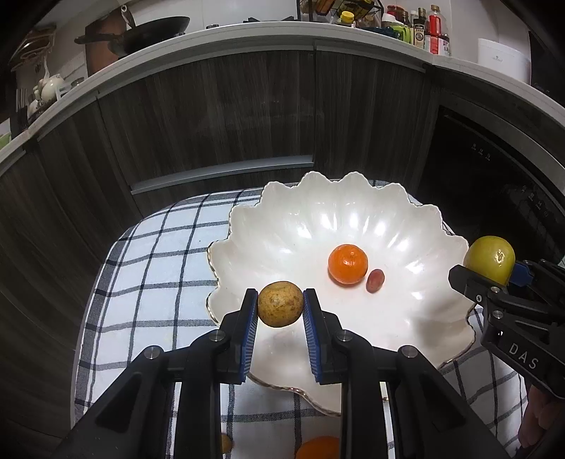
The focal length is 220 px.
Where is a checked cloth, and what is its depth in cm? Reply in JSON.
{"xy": [152, 268], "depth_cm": 26.8}
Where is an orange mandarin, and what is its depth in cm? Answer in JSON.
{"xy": [348, 264], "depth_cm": 22.0}
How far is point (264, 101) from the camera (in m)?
0.465
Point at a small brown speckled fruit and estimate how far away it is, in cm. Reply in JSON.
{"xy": [280, 304], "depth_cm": 10.8}
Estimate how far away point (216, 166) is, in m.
0.581
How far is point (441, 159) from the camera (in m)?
0.506
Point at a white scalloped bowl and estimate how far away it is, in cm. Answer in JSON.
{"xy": [283, 226], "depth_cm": 28.1}
